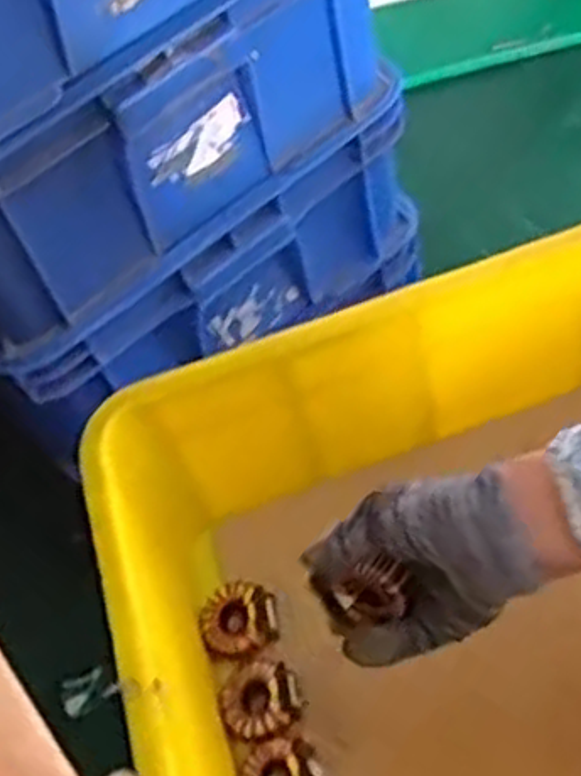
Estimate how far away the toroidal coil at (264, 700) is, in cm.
72.7
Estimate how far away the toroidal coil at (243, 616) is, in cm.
76.6
